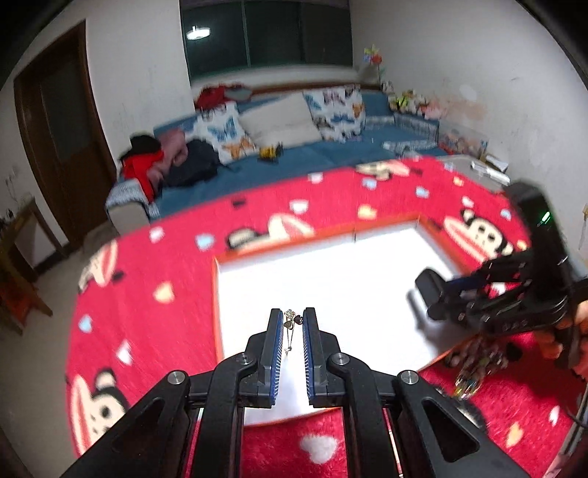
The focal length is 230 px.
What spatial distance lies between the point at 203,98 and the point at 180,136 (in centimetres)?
48.8

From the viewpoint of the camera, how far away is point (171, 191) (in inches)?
45.06

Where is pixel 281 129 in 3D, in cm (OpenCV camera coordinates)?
(-9.7, -94.7, 150.4)

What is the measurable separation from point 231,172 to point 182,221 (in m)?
0.980

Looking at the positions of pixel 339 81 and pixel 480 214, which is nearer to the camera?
pixel 480 214

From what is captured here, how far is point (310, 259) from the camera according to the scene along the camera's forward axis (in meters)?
0.290

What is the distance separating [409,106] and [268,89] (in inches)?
53.25

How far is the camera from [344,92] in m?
1.531

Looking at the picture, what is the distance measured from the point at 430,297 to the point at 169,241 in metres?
0.389

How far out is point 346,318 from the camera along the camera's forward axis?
231 mm

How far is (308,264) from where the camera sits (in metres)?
0.286

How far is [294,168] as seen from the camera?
1228 millimetres

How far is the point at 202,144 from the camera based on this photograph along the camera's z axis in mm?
1204

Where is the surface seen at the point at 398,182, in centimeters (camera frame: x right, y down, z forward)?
(22.3, -15.7, 43.2)

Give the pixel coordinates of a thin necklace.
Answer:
(289,333)

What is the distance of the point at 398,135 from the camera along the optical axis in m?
1.626

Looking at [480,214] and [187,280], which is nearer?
[187,280]

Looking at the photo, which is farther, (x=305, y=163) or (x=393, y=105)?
(x=393, y=105)
